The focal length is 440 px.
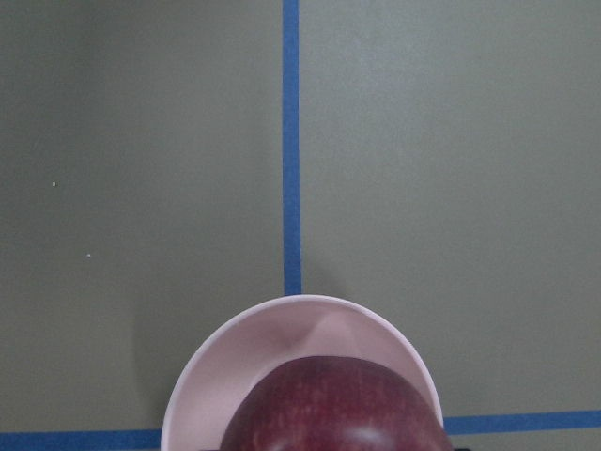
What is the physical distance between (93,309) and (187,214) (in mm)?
70

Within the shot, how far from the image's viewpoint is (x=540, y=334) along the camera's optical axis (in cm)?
26.2

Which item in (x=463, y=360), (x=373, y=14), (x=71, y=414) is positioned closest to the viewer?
(x=71, y=414)

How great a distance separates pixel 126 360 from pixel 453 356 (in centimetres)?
18.2

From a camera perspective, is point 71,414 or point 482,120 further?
point 482,120

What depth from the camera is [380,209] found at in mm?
259

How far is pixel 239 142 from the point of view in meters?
0.253

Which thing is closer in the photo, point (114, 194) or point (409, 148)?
point (114, 194)

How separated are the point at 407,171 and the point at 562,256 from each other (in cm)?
11.1

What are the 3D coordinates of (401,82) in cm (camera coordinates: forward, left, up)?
(27.1, -6.3, 9.0)

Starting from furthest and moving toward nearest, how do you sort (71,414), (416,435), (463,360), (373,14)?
(373,14) > (463,360) > (71,414) > (416,435)

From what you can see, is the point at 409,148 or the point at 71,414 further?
the point at 409,148

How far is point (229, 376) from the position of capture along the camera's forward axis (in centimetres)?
21.4

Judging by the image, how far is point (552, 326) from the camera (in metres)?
0.264

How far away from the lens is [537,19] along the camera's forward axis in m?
0.290

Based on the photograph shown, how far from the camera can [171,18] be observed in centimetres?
25.7

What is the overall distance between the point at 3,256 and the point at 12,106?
83mm

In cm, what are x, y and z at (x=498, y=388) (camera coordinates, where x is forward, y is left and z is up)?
(25.4, -11.5, -9.4)

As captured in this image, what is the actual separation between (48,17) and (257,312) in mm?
208

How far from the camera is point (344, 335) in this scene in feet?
0.739

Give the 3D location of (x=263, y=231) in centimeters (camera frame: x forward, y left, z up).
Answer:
(24.8, 2.1, -0.2)

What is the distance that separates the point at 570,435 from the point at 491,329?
0.256 feet

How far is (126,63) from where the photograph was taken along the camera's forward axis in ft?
0.821
